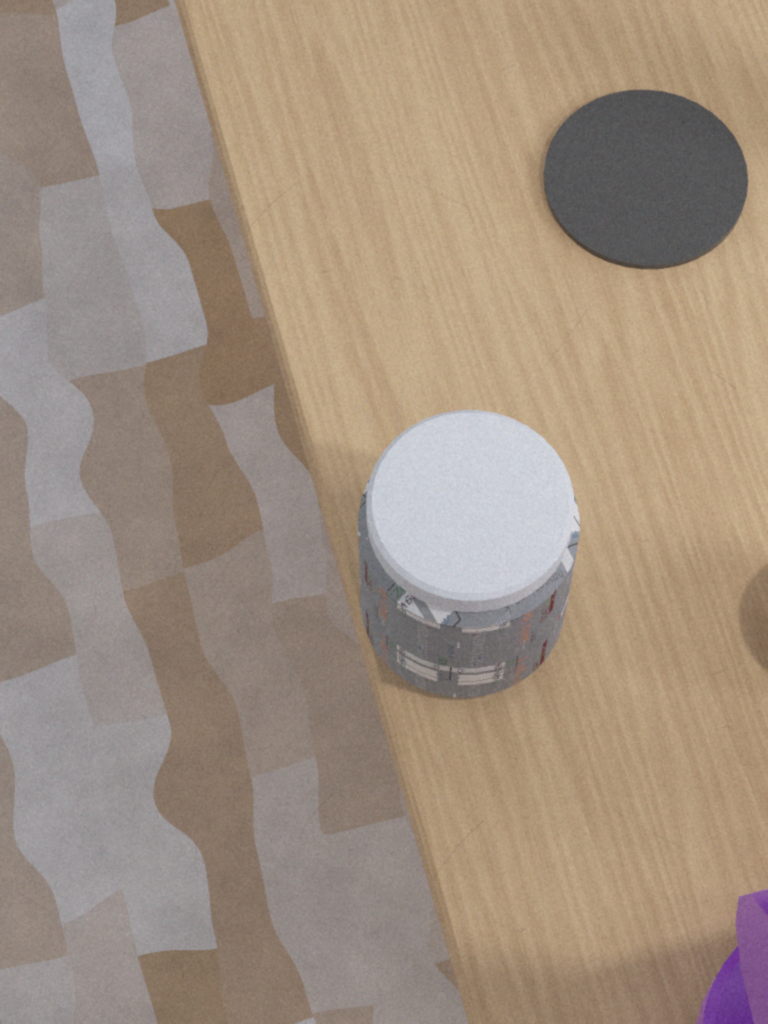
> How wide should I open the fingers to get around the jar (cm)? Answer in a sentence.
That'd be about 7.8 centimeters.
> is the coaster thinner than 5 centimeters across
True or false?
false
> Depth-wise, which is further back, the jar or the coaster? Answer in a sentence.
The coaster, it's more distant.
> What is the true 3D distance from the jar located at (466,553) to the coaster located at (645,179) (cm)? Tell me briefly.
Approximately 24.9 centimeters.
